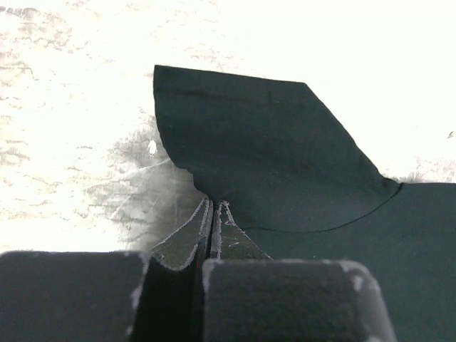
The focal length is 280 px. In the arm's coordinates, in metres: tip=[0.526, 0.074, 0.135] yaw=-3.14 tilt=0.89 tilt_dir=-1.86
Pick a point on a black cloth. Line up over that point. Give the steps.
Black cloth: pixel (260, 144)
Going straight down, the gripper lands at: (179, 186)
Error right in the picture ~ 0.075 m
Error up in the picture ~ 0.041 m
Picture right, in the arm's axes = (cos(yaw), sin(yaw)) = (cos(-3.14), sin(-3.14)) = (-1.000, -0.002)
Picture up, in the arm's axes = (-sin(yaw), cos(yaw)) = (0.002, -1.000)
Move = error right * picture right + error up * picture up = 0.075 * (-1.000, -0.002) + 0.041 * (0.002, -1.000) = (-0.075, -0.041) m
Goal = tip + move = (0.526, 0.074) + (-0.075, -0.041) = (0.451, 0.033) m
Distance to move = sqrt((-0.075)**2 + (-0.041)**2) = 0.085 m
Already lined up (within 0.02 m)? 0.085 >= 0.02, so no
